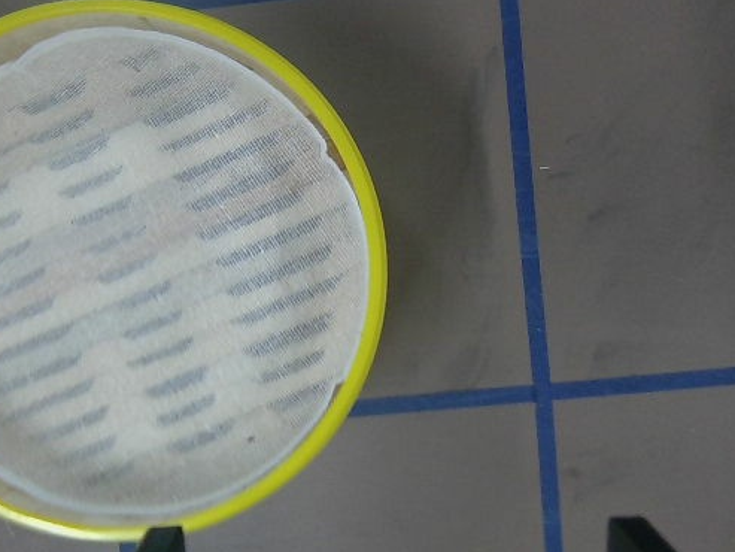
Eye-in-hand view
point (146, 164) depth value (millimetres) ... 298
farther item, point (52, 93) vs point (336, 11) ... point (336, 11)
viewer distance to point (97, 273) (millimetres) ... 300
proximity winner point (649, 75) vs point (166, 285) ... point (166, 285)
